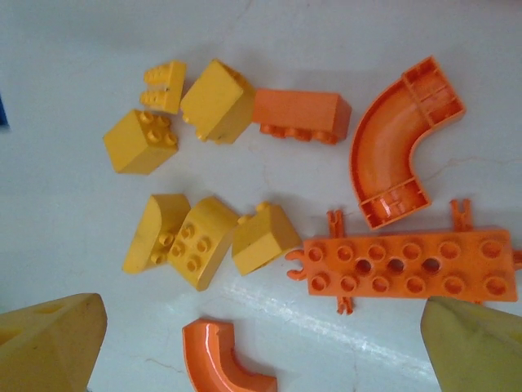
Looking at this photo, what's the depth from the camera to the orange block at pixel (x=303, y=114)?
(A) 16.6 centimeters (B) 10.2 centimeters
(A) 16.6 centimeters
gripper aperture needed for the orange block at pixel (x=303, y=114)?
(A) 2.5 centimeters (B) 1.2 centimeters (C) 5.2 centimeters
(A) 2.5 centimeters
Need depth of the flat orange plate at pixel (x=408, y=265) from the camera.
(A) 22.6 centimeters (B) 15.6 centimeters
(B) 15.6 centimeters
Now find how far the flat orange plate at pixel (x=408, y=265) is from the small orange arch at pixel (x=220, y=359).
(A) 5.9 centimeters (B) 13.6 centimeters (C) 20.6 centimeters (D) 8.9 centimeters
(B) 13.6 centimeters
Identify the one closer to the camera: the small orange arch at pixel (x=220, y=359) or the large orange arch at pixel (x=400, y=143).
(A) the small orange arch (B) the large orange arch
(B) the large orange arch
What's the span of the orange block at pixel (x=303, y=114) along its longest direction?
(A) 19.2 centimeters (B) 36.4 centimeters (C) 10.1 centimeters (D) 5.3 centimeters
(D) 5.3 centimeters
